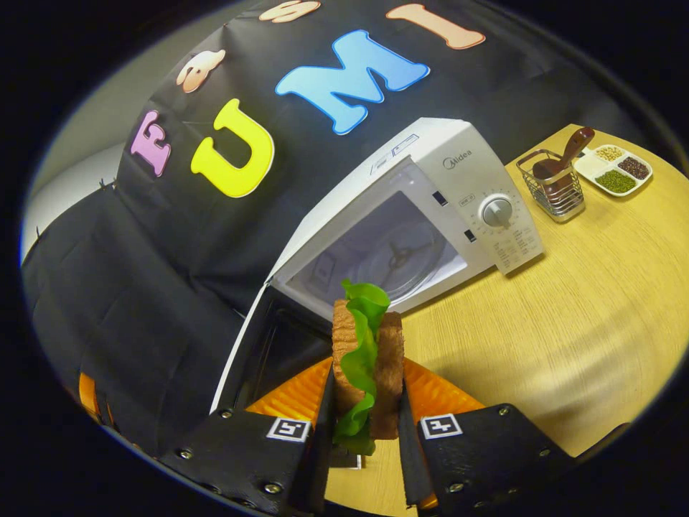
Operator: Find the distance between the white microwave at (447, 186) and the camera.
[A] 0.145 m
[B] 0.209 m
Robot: [B]
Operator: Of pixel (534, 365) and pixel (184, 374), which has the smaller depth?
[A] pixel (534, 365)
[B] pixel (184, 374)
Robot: [A]
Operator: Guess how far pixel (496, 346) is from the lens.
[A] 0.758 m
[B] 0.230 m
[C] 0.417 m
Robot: [B]
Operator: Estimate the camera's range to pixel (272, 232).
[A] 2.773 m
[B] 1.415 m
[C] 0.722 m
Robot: [C]
